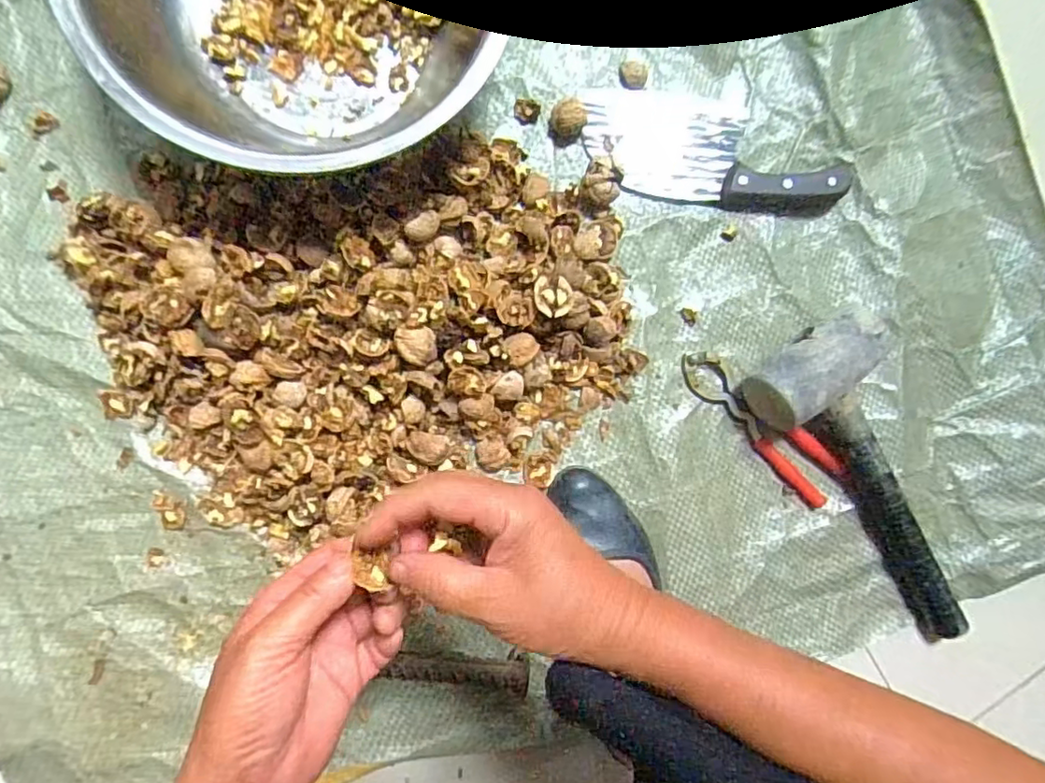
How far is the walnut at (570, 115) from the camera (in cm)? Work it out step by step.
Edges: (568, 97), (568, 138)
Real size across the line of sight: about 3.5 cm
Apparent size = 138 - 97 = 41 px
Focal length: about 590 px
Distance from the camera = focal length * real size / apparent size = 590 * 3.5 / 41 = 50.4 cm
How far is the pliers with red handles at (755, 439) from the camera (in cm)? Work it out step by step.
Edges: (681, 357), (828, 500)
Real size across the line of sight: about 17.9 cm
Apparent size = sqrt((828 - 681)^2 + (500 - 357)^2) = 205 px
Distance from the camera = focal length * real size / apparent size = 590 * 17.9 / 205 = 51.5 cm
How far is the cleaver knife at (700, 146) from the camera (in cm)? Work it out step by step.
Edges: (582, 135), (852, 175)
Real size across the line of sight: about 24.0 cm
Apparent size = sqrt((852 - 582)^2 + (175 - 135)^2) = 273 px
Distance from the camera = focal length * real size / apparent size = 590 * 24.0 / 273 = 51.9 cm
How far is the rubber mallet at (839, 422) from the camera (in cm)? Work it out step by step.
Edges: (757, 367), (965, 633)
Real size across the line of sight: about 28.5 cm
Apparent size = sqrt((965 - 757)^2 + (633 - 367)^2) = 338 px
Distance from the camera = focal length * real size / apparent size = 590 * 28.5 / 338 = 49.7 cm
